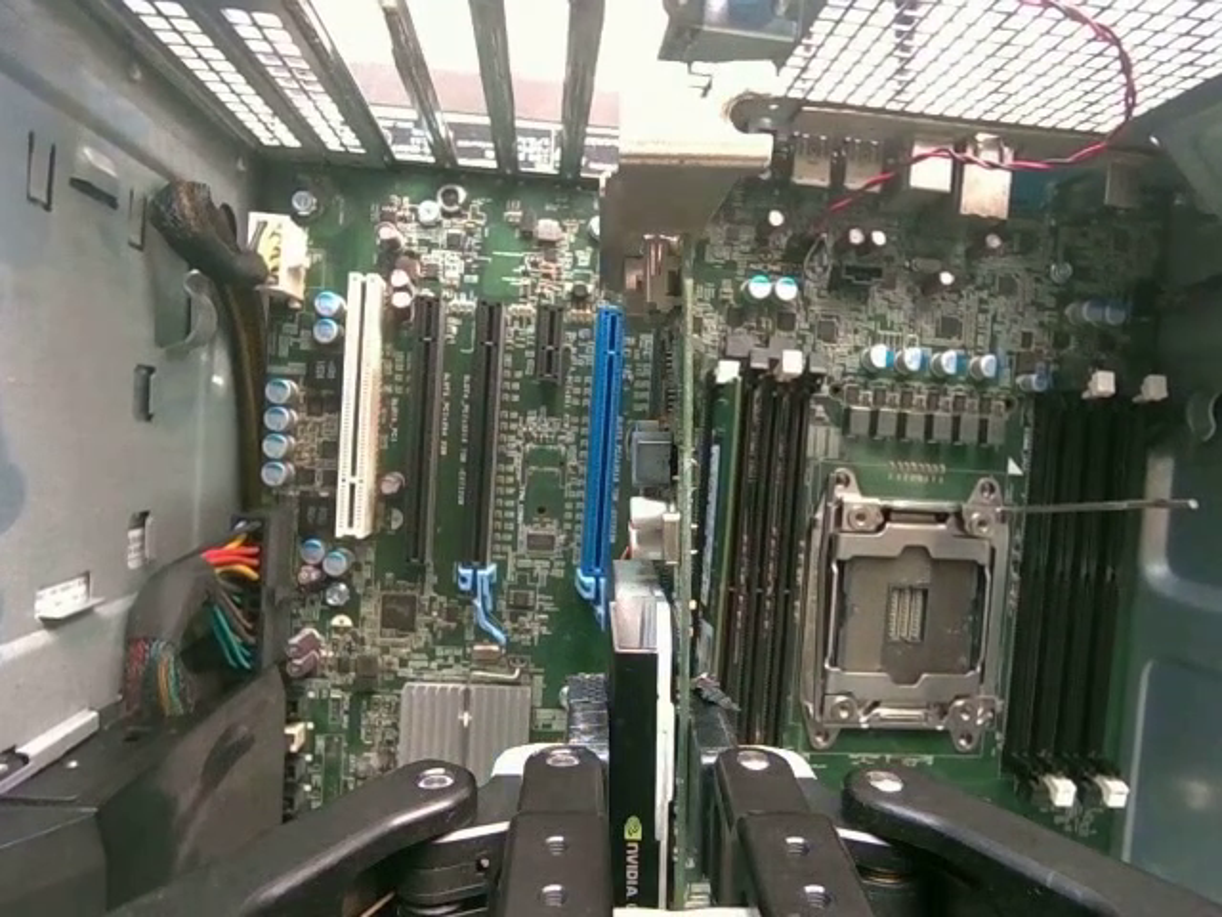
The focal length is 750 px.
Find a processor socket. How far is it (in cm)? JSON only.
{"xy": [902, 635], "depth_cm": 27.4}
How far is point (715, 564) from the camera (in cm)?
25.2
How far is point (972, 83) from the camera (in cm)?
20.8
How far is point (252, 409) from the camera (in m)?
0.249
